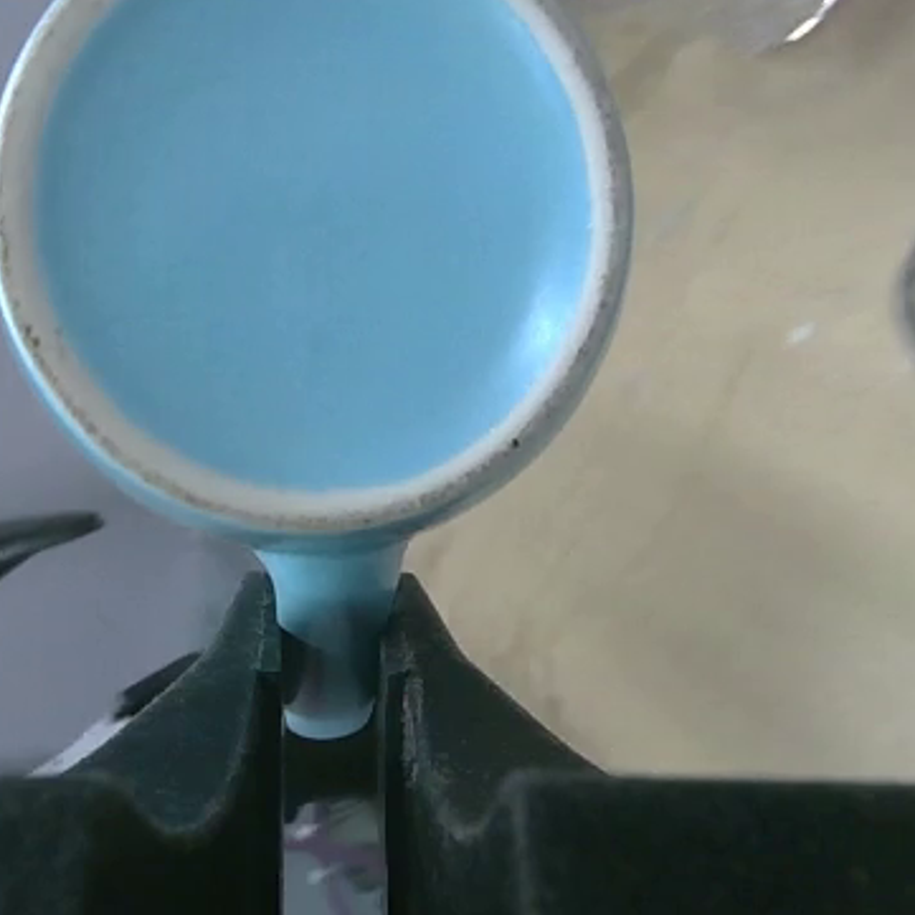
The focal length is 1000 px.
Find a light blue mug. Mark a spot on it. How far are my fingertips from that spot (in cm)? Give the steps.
Where the fingertips would meet: at (336, 588), depth ≈ 15.0 cm
Light blue mug: at (307, 191), depth ≈ 9.1 cm
Ahead = object depth - fingertip depth = 9.1 - 15.0 = -5.9 cm
Right of the fingertips ≈ -0.2 cm
Down from the fingertips ≈ -4.3 cm
Distance = √(ahead² + right² + down²) = √((-5.9)² + (-0.2)² + (-4.3)²) = 7.3 cm
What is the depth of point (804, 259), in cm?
37.6
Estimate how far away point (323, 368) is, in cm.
9.3
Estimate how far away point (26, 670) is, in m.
0.810
